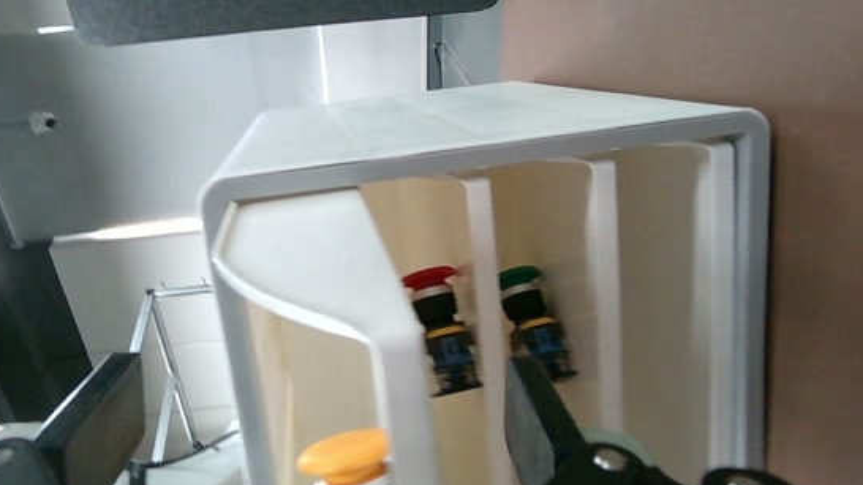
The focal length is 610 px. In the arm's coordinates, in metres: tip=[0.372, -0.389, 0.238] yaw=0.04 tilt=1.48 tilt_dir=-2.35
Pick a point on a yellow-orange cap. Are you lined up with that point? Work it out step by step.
Yellow-orange cap: pixel (350, 462)
Going straight down, the gripper lands at: (379, 380)
Gap right in the picture ≈ -0.023 m
Gap up in the picture ≈ -0.155 m
Picture right, in the arm's axes = (cos(yaw), sin(yaw)) = (cos(0.04), sin(0.04)) = (0.999, 0.040)
Picture up, in the arm's axes = (-sin(yaw), cos(yaw)) = (-0.040, 0.999)
Move = gap right × picture right + gap up × picture up = -0.023 × (0.999, 0.040) + (-0.155) × (-0.040, 0.999) = (-0.017, -0.156) m
Goal = tip + move = (0.372, -0.389) + (-0.017, -0.156) = (0.355, -0.545) m
Length of the move = √((-0.017)² + (-0.156)²) = 0.157 m
Lined up (within 0.02 m)? 0.157 ≥ 0.02, so no
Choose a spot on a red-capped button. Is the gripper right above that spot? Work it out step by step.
Red-capped button: pixel (433, 308)
Going straight down, the gripper lands at: (379, 380)
Gap right in the picture ≈ -0.117 m, ignoring height (the point only appears right of the landing spot because of the viewpoint)
Gap up in the picture ≈ -0.190 m, ignoring height (the point only appears above the landing spot because of the viewpoint)
Picture right, in the arm's axes = (cos(yaw), sin(yaw)) = (cos(0.04), sin(0.04)) = (0.999, 0.040)
Picture up, in the arm's axes = (-sin(yaw), cos(yaw)) = (-0.040, 0.999)
Move = gap right × picture right + gap up × picture up = -0.117 × (0.999, 0.040) + (-0.190) × (-0.040, 0.999) = (-0.109, -0.194) m
Goal = tip + move = (0.372, -0.389) + (-0.109, -0.194) = (0.263, -0.583) m
Length of the move = √((-0.109)² + (-0.194)²) = 0.223 m
Lined up (within 0.02 m)? 0.223 ≥ 0.02, so no
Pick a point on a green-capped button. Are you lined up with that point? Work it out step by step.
Green-capped button: pixel (528, 308)
Going straight down, the gripper lands at: (379, 380)
Gap right in the picture ≈ -0.127 m, ignoring height (the point only appears right of the landing spot because of the viewpoint)
Gap up in the picture ≈ -0.232 m, ignoring height (the point only appears above the landing spot because of the viewpoint)
Picture right, in the arm's axes = (cos(yaw), sin(yaw)) = (cos(0.04), sin(0.04)) = (0.999, 0.040)
Picture up, in the arm's axes = (-sin(yaw), cos(yaw)) = (-0.040, 0.999)
Move = gap right × picture right + gap up × picture up = -0.127 × (0.999, 0.040) + (-0.232) × (-0.040, 0.999) = (-0.118, -0.237) m
Goal = tip + move = (0.372, -0.389) + (-0.118, -0.237) = (0.254, -0.626) m
Length of the move = √((-0.118)² + (-0.237)²) = 0.265 m
Lined up (within 0.02 m)? 0.265 ≥ 0.02, so no
